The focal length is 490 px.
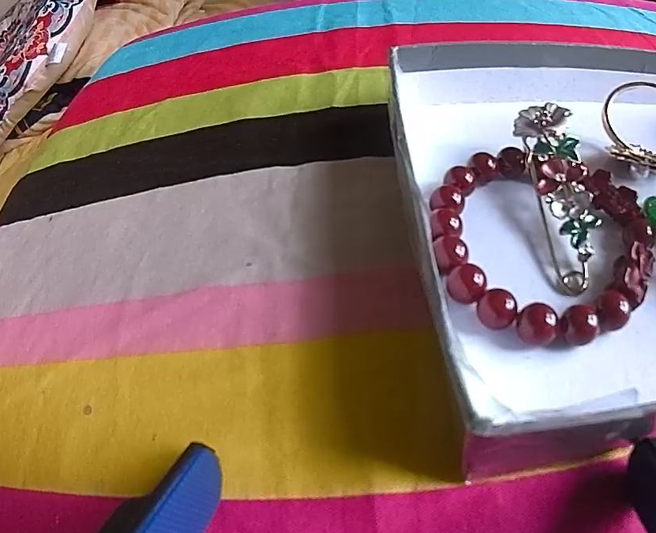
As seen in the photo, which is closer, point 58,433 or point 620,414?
point 620,414

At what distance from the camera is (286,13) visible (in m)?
0.34

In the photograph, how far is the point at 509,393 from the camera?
115 millimetres

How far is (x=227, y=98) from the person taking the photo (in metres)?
0.25

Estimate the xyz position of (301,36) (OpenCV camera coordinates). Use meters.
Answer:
(-0.024, -0.153, 0.301)

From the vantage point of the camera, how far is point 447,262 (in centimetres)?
13.7

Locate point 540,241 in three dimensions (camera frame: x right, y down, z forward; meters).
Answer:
(0.068, -0.009, 0.147)

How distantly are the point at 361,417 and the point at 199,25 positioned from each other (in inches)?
14.11

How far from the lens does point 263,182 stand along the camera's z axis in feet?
0.64

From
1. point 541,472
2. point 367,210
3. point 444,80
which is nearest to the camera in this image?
point 541,472

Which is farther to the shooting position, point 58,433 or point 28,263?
point 28,263

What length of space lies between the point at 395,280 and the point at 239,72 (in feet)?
0.62

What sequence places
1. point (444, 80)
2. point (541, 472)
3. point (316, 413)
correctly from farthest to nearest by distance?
point (444, 80) > point (316, 413) > point (541, 472)

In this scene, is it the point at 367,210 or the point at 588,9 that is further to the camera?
the point at 588,9

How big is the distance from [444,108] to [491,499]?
16.3 centimetres

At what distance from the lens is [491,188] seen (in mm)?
166

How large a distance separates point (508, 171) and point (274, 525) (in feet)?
0.46

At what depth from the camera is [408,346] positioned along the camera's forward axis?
0.13 m

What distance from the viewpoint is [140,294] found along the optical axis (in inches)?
6.54

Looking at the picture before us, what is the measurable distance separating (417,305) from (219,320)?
0.06 metres

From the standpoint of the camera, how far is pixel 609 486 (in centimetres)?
9.6

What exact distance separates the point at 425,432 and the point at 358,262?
62mm

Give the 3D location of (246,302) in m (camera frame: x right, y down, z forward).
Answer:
(-0.026, 0.011, 0.155)
